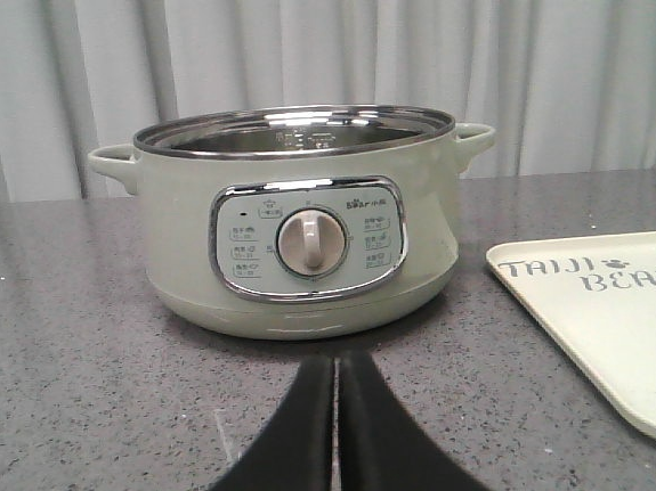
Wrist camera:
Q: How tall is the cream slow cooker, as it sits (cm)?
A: About 13.3 cm.
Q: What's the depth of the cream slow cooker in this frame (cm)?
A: About 31.6 cm.
